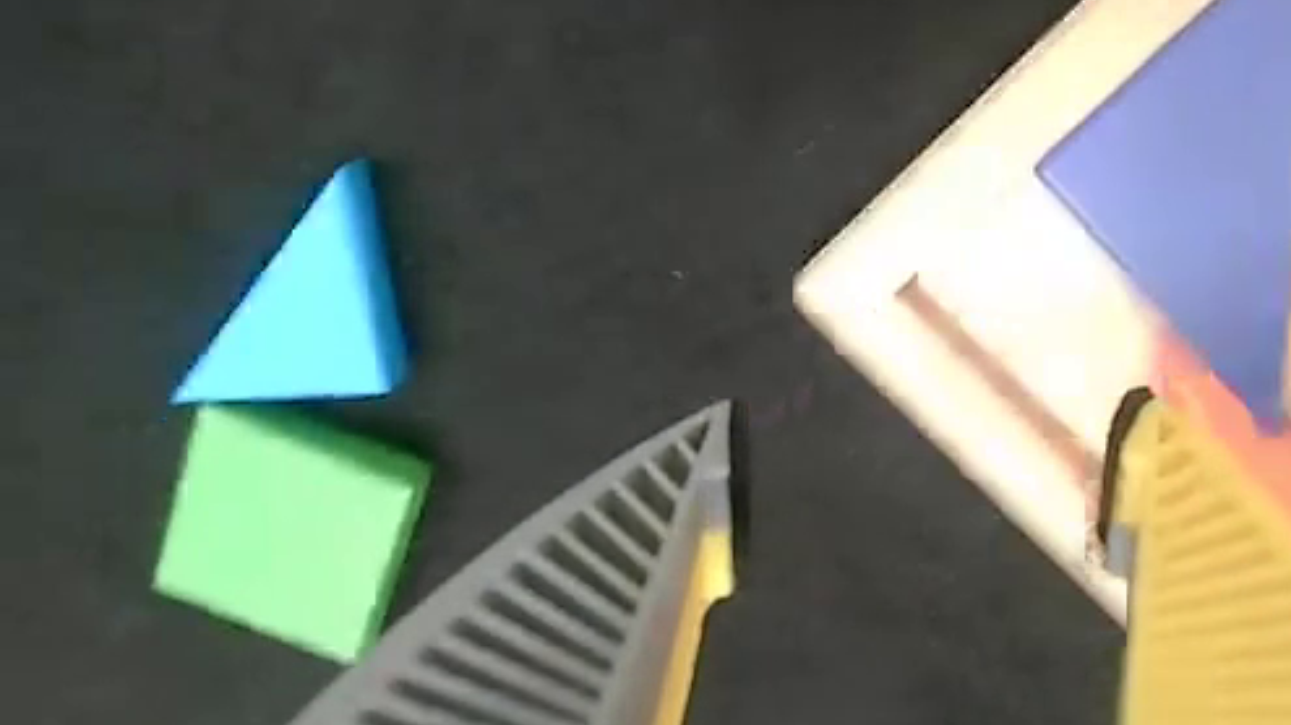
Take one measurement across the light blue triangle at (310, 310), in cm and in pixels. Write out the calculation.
Real size ≈ 2.5 cm
Edge pixels: (258, 273), (404, 379)
Apparent size = √((404 - 258)² + (379 - 273)²) = 180 px
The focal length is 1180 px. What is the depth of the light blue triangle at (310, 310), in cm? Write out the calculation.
Depth = focal length × real size / apparent size = 1180 × 2.5 / 180 = 16.4 cm
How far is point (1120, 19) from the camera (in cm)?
14.7
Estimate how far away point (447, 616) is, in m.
0.092
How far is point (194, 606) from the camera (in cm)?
20.0
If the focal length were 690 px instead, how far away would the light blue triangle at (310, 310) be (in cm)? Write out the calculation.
Depth = focal length × real size / apparent size = 690 × 2.5 / 180 = 9.6 cm
